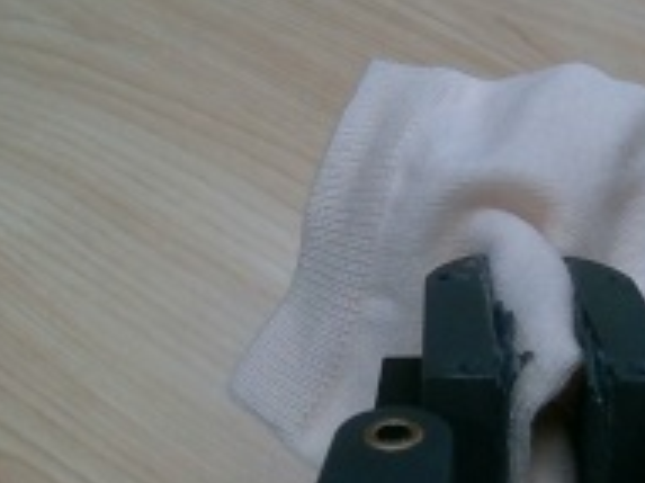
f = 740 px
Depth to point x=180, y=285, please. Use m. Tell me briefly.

Roughly 0.235 meters from the viewpoint.

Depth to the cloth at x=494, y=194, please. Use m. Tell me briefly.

Roughly 0.105 meters from the viewpoint.

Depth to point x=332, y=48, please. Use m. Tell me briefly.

Roughly 0.291 meters from the viewpoint.

